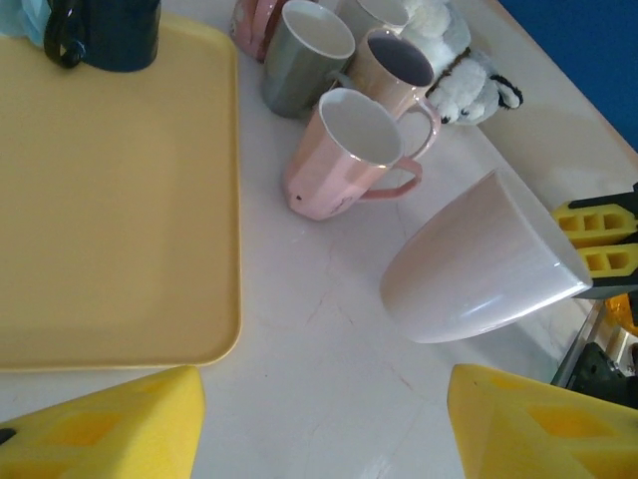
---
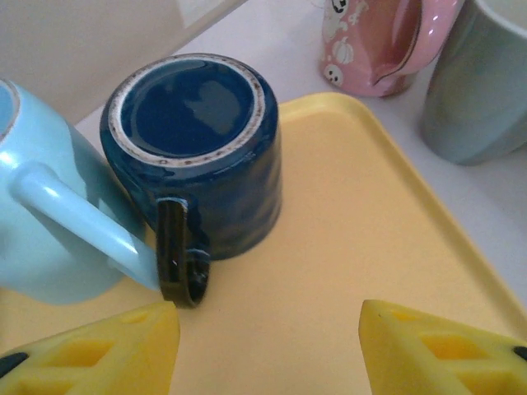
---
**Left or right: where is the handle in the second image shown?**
left

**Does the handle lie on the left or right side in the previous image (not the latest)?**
left

